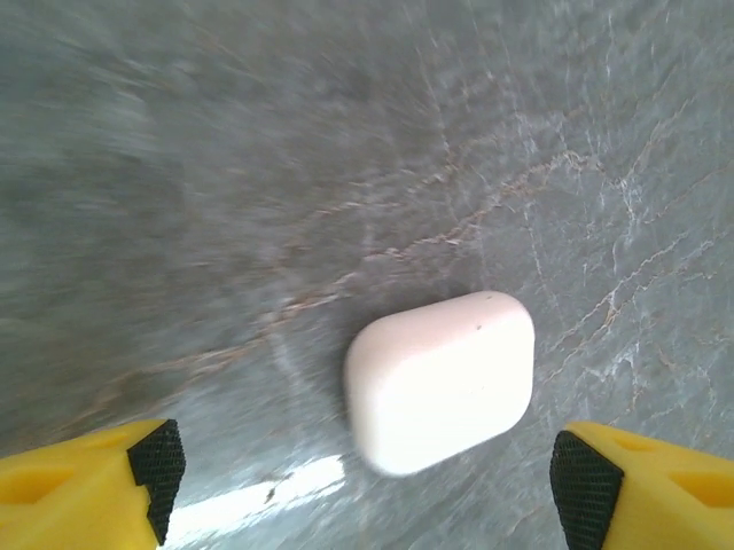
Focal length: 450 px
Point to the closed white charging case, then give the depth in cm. (442, 380), 11.5 cm
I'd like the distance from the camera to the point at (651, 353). About 20.1 cm
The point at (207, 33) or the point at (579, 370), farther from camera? The point at (579, 370)
